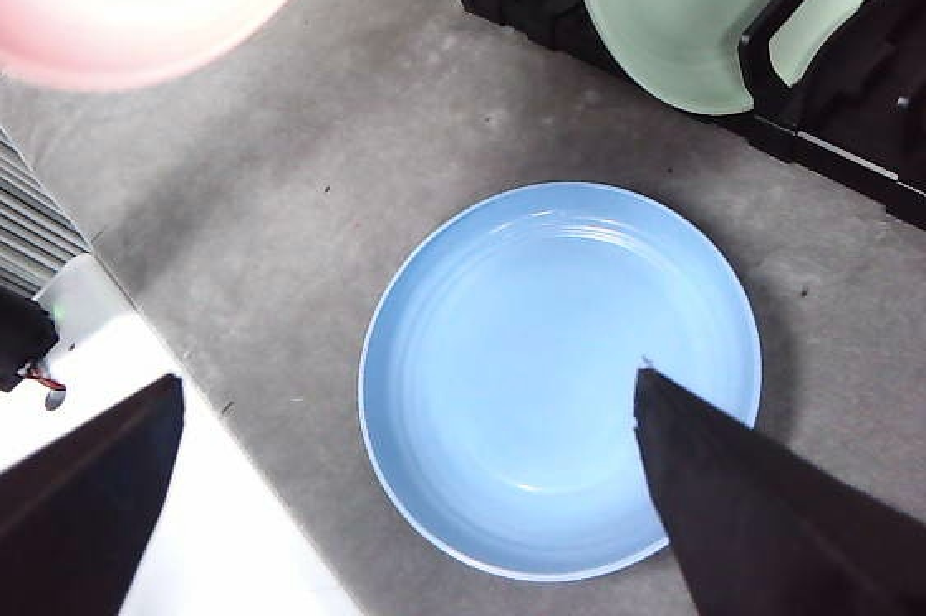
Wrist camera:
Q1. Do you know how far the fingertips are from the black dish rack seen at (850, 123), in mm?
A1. 341 millimeters

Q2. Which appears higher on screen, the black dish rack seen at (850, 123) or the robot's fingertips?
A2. the black dish rack seen at (850, 123)

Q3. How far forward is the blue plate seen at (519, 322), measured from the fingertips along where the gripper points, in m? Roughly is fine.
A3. 0.25 meters

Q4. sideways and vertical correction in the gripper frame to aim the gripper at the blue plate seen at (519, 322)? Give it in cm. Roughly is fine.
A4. right by 6 centimeters, then down by 13 centimeters

